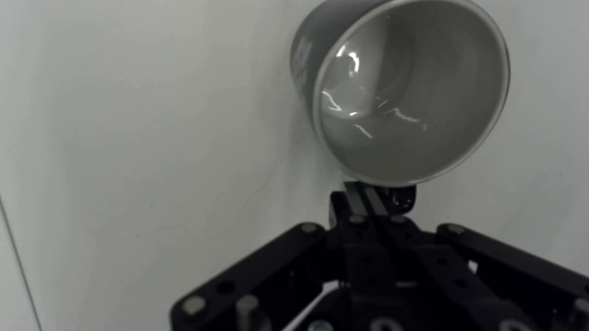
The depth at the point at (257, 179) is 10.3 inches.
The picture puts the point at (557, 104) at a depth of 10.1 inches.
Seen from the camera, the point at (500, 238) lies at a depth of 12.3 inches.
The depth at the point at (413, 229) is 4.9 inches.
A straight line from the point at (557, 104) to the point at (413, 229) would be 8.4 inches long.
The direct distance between the point at (570, 18) and the point at (544, 231) works out to 7.3 inches.
From the viewpoint of this photo, the point at (544, 231) is 12.2 inches away.
The point at (157, 144) is at a depth of 9.5 inches.
